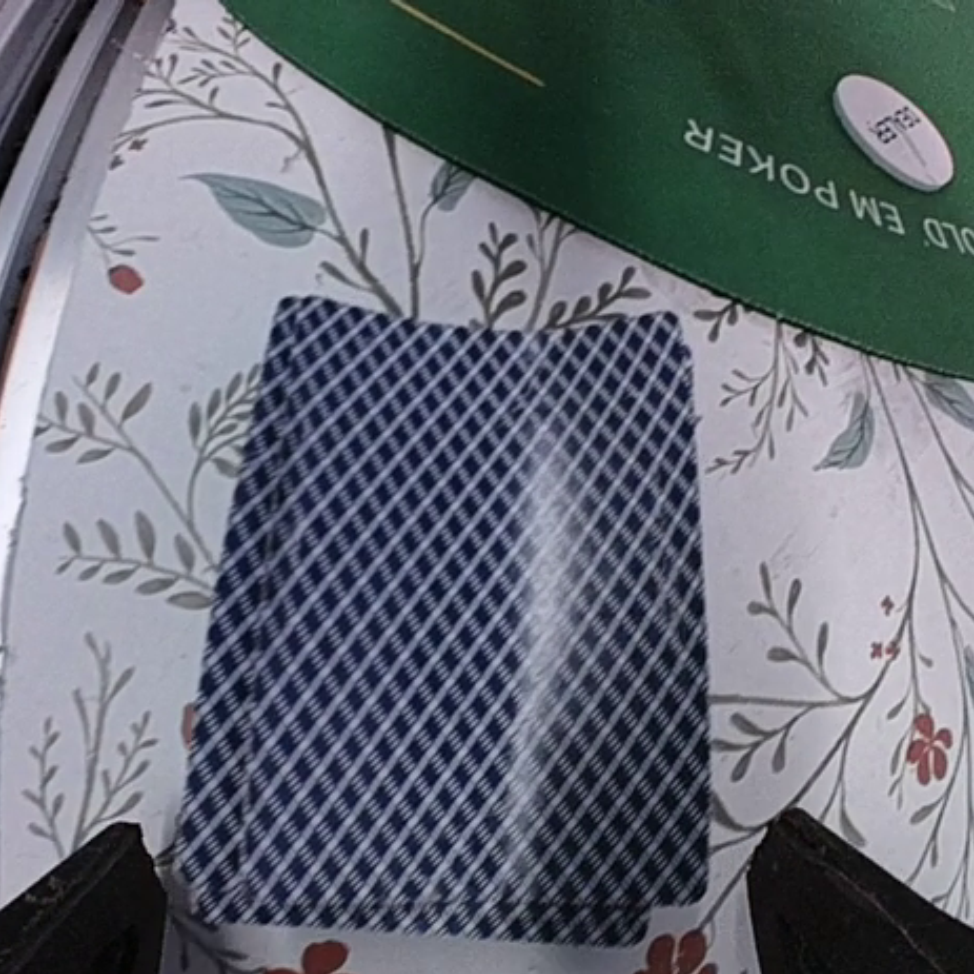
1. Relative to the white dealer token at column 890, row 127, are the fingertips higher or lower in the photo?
Lower
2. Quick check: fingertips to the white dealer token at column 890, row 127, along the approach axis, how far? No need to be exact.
Roughly 6 in
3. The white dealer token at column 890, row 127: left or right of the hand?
Right
